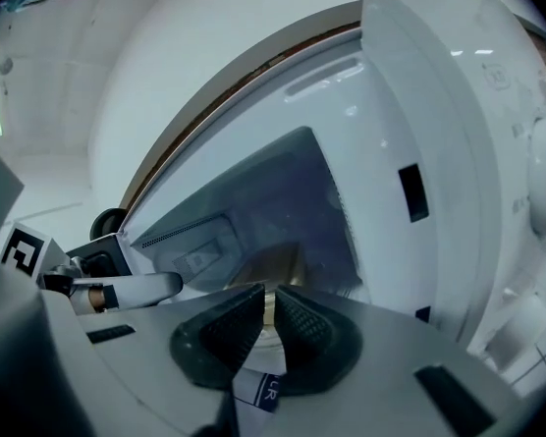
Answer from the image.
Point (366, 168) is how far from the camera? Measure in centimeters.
About 5.5 centimeters.
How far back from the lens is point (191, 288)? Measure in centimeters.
About 26.9 centimeters.
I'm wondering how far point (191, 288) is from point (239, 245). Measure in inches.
About 6.9 inches.
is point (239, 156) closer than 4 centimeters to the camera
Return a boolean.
False
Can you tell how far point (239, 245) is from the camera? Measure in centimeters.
About 41.2 centimeters.
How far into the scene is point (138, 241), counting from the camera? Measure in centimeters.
About 17.3 centimeters.
